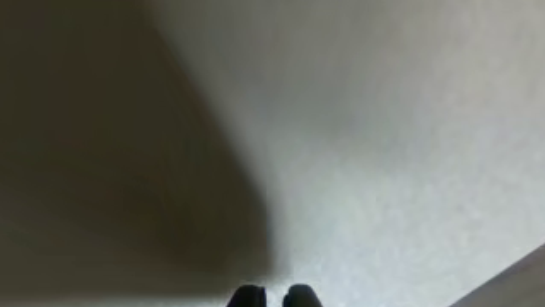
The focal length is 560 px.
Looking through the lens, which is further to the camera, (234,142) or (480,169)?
(480,169)

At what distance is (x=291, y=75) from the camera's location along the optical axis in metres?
0.089

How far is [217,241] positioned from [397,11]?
4.9cm

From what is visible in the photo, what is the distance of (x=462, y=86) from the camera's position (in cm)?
10.1

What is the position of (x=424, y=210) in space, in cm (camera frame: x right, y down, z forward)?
(3.0, 1.1, 10.9)

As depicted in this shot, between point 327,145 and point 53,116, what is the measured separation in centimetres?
4.4

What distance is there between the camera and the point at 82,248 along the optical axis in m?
0.090

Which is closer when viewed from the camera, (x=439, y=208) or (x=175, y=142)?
(x=175, y=142)

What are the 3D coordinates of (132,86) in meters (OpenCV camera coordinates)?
(-0.021, -0.010, 0.081)

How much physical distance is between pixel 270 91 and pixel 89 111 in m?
0.028

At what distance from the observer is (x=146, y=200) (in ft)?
0.293

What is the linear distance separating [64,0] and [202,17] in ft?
0.063

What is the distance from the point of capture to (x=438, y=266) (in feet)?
0.384

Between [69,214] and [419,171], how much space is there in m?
0.062

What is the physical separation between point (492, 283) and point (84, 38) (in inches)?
10.24

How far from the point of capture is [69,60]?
0.253 ft

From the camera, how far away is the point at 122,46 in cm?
7.9

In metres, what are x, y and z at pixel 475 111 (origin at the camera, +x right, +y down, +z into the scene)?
(0.038, -0.008, 0.104)

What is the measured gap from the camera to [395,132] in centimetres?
10.0

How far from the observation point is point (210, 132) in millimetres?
88

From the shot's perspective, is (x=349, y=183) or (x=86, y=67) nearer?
(x=86, y=67)
